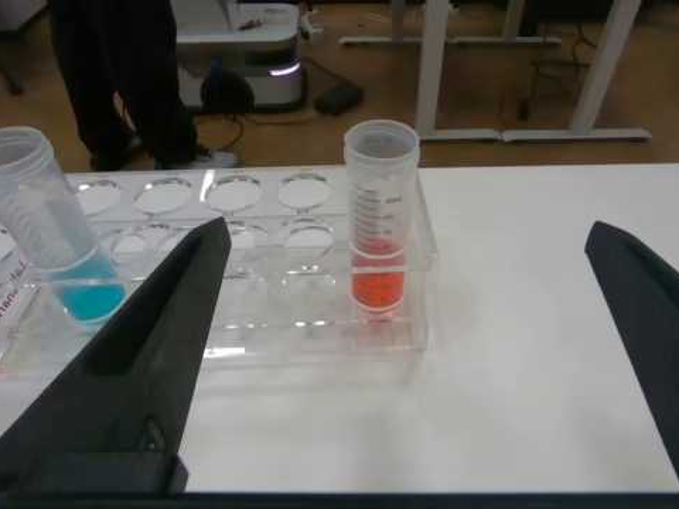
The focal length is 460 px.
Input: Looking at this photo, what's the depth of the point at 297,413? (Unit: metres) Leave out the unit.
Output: 0.229
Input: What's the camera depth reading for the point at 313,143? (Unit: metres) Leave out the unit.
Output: 1.703
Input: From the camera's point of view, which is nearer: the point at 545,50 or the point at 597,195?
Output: point at 597,195
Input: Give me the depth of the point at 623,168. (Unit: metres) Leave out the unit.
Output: 0.361
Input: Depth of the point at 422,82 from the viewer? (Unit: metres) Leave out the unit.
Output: 1.524
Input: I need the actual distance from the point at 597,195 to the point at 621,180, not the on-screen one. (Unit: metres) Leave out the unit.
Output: 0.035
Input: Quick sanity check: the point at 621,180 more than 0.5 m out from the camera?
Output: no
